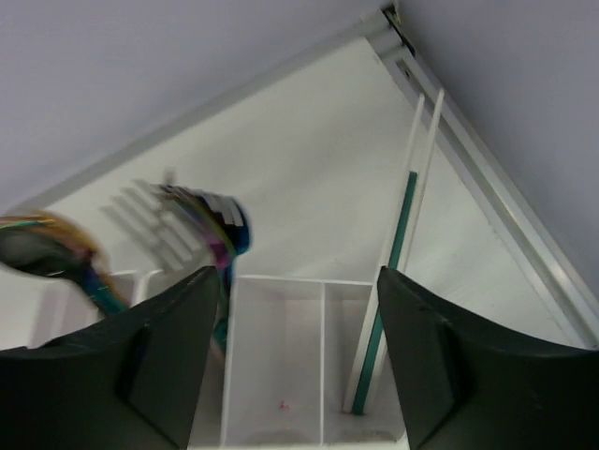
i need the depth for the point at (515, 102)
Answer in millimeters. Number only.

292

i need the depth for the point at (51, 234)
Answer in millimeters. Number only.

186

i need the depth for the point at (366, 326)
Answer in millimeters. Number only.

243

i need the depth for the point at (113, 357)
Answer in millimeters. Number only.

67

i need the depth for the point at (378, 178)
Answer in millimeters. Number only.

337

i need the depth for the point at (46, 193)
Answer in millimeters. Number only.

441

